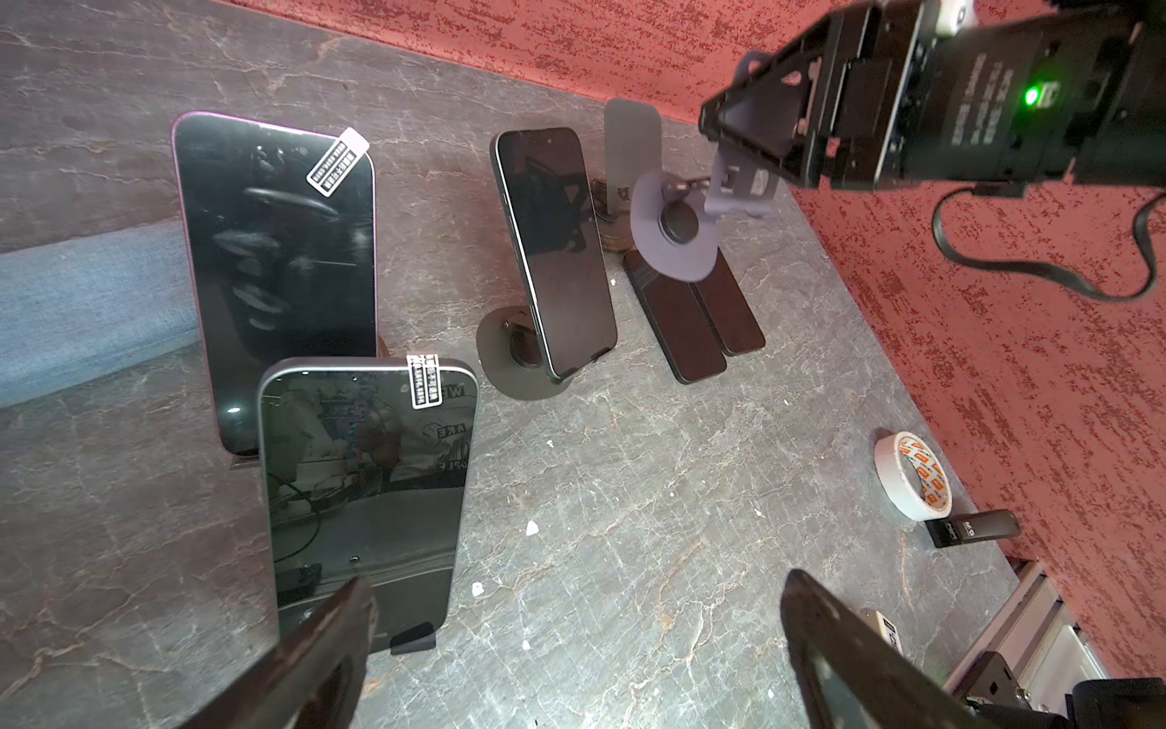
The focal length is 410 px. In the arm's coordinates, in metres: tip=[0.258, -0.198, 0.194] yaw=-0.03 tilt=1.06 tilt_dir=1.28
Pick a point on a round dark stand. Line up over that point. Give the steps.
Round dark stand: pixel (511, 360)
Going straight down, the gripper lands at: (453, 615)
Gap right in the image ≈ 0.028 m
Gap up in the image ≈ 0.167 m
Image right, in the arm's axes = (cos(yaw), sin(yaw)) = (cos(-0.03), sin(-0.03)) = (1.000, -0.030)
Image up, in the arm's axes = (-sin(yaw), cos(yaw)) = (0.030, 1.000)
Move = gap right * image right + gap up * image up = 0.028 * (1.000, -0.030) + 0.167 * (0.030, 1.000) = (0.033, 0.166) m
New position = tip + move = (0.258, -0.198) + (0.033, 0.166) = (0.291, -0.032) m
Distance to move = sqrt(0.033^2 + 0.166^2) = 0.169 m
Lined up to begin with (within 0.02 m)? 0.169 >= 0.02, so no
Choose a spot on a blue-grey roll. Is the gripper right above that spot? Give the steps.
Blue-grey roll: pixel (95, 308)
Going straight down, the gripper lands at: (453, 615)
Gap right in the image ≈ -0.195 m
Gap up in the image ≈ 0.127 m
Image right, in the arm's axes = (cos(yaw), sin(yaw)) = (cos(-0.03), sin(-0.03)) = (1.000, -0.030)
Image up, in the arm's axes = (-sin(yaw), cos(yaw)) = (0.030, 1.000)
Move = gap right * image right + gap up * image up = -0.195 * (1.000, -0.030) + 0.127 * (0.030, 1.000) = (-0.191, 0.133) m
New position = tip + move = (0.258, -0.198) + (-0.191, 0.133) = (0.067, -0.065) m
Distance to move = sqrt((-0.191)^2 + 0.133^2) = 0.233 m
Lined up (within 0.02 m)? 0.233 >= 0.02, so no
